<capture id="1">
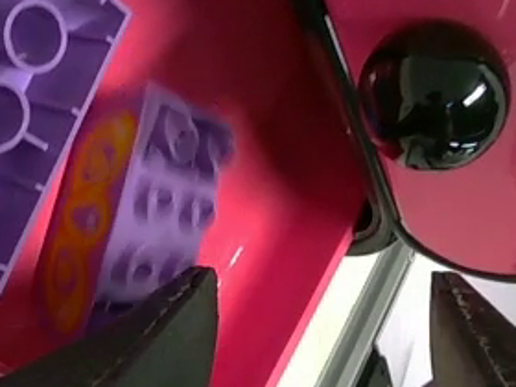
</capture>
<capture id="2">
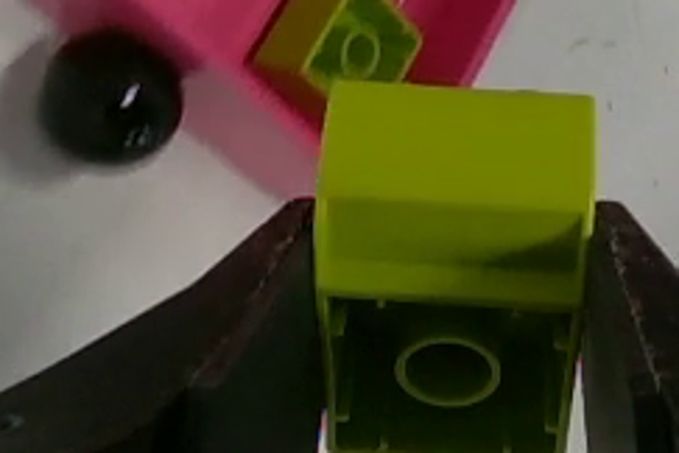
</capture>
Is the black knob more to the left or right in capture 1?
Right.
